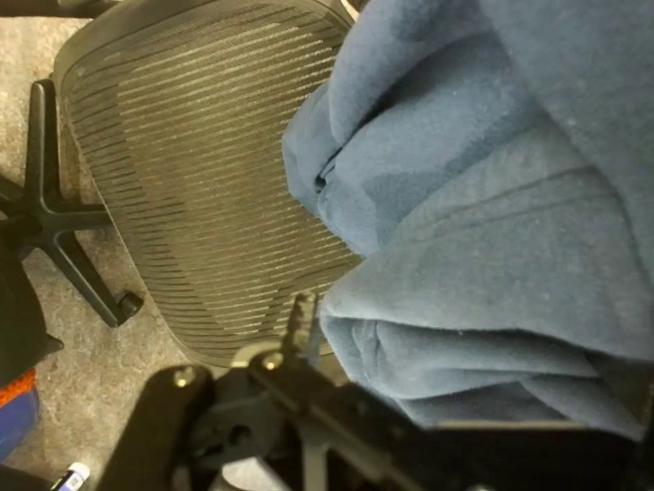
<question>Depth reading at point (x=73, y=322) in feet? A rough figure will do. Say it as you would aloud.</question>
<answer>five feet</answer>
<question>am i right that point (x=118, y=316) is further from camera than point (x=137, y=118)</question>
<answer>yes</answer>
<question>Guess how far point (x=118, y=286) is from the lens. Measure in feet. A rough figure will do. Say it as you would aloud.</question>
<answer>four feet</answer>
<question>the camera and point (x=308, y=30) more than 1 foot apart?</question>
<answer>yes</answer>
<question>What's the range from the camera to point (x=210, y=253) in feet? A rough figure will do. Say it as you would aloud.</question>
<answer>two feet</answer>
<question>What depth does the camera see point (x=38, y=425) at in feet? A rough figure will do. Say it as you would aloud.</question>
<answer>five feet</answer>
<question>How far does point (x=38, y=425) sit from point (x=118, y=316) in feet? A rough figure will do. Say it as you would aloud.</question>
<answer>two feet</answer>
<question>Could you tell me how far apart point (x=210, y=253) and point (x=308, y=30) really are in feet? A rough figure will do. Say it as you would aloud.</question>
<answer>one foot</answer>
